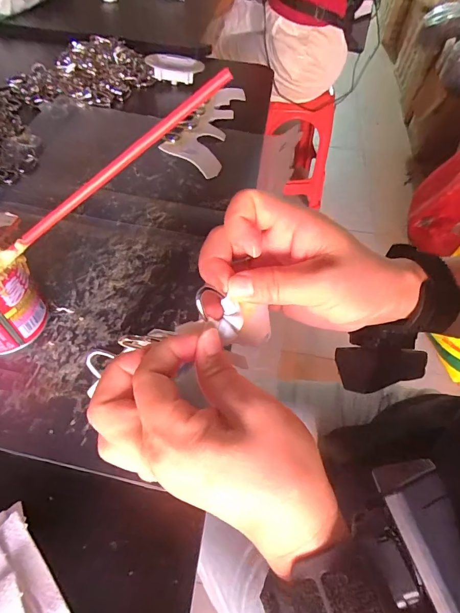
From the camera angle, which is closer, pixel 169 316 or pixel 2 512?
pixel 2 512

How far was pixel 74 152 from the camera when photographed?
437 millimetres

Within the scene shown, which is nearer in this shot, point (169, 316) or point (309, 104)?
point (169, 316)

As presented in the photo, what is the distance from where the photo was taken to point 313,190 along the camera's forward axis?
4.969 ft

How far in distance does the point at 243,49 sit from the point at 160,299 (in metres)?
1.21

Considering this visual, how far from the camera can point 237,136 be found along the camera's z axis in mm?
496

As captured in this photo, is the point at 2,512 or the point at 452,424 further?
the point at 452,424

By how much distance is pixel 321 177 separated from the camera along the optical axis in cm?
149.6

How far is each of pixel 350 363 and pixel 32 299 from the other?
0.782 ft

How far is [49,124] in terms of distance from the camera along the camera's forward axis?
1.534 feet

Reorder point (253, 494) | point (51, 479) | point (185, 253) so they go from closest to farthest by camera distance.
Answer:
point (253, 494) < point (51, 479) < point (185, 253)

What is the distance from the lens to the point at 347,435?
1.075ft

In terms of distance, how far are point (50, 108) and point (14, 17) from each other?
0.31 m

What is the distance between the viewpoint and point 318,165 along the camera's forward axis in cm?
148.3

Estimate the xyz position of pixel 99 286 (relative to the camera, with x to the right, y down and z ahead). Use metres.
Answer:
(-0.116, -0.018, 0.327)

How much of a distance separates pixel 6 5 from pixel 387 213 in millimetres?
1659

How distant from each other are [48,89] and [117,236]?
31.3 centimetres

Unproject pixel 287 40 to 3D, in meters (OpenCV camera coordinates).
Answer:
(0.165, -0.765, 1.053)

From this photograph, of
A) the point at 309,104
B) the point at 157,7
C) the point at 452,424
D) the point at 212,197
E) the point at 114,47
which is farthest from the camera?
the point at 309,104

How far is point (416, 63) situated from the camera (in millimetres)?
2063

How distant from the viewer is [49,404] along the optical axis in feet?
0.85

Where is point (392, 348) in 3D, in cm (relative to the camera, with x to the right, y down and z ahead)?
(10.8, 2.8, 24.4)

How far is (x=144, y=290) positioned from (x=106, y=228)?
3.62 inches
